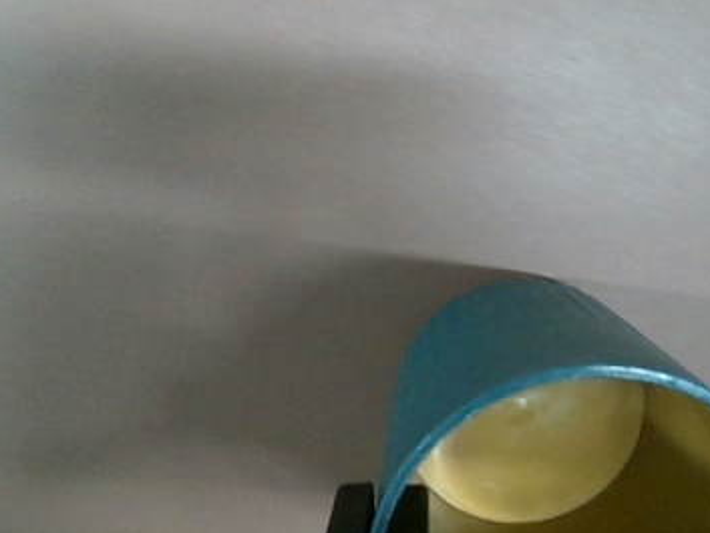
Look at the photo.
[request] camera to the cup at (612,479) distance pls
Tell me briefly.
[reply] Looks like 0.224 meters.
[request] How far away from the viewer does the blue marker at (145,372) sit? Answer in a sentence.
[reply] I can't tell, because I don't see any blue marker.
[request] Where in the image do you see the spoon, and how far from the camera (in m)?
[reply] I don't see any spoon in this image.
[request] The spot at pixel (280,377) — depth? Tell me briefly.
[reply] About 0.242 meters.
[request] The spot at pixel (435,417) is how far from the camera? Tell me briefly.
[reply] Roughly 0.140 meters from the viewpoint.
